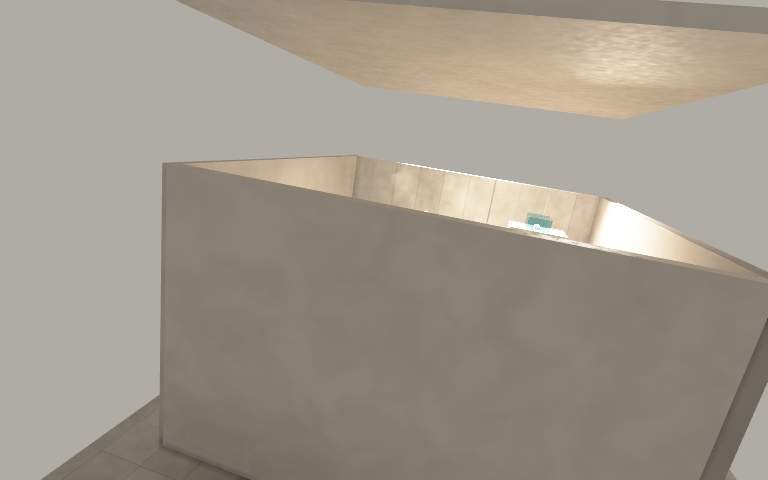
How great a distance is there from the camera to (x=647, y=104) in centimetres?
322.3

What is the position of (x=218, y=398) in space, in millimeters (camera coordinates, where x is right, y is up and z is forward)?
(-1002, -960, 2495)

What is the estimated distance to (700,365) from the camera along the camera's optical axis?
5.679 feet

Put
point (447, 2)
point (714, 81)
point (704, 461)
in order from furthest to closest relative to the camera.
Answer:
point (714, 81), point (704, 461), point (447, 2)

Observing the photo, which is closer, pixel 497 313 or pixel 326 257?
pixel 497 313

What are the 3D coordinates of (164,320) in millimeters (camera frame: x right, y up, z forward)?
(-1337, -490, 2509)

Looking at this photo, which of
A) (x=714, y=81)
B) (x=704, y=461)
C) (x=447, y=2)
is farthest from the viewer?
(x=714, y=81)

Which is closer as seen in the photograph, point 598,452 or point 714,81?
point 598,452

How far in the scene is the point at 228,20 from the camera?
250.0 cm

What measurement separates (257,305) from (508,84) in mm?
2545

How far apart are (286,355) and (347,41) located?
76.10 inches

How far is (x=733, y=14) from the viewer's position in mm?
1401

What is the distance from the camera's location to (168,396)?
2605mm

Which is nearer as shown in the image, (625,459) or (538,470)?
(625,459)

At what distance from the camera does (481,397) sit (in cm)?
202.9

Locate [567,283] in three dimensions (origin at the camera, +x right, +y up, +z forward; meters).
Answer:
(0.805, -0.191, 1.807)

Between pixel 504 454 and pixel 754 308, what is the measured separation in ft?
4.117

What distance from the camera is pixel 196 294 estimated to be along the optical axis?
2.376m

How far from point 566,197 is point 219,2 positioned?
3.921m

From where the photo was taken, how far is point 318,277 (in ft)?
7.010

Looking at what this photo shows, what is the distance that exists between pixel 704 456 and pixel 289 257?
211.2 centimetres

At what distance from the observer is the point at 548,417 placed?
1.958 metres

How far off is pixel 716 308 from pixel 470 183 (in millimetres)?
3374
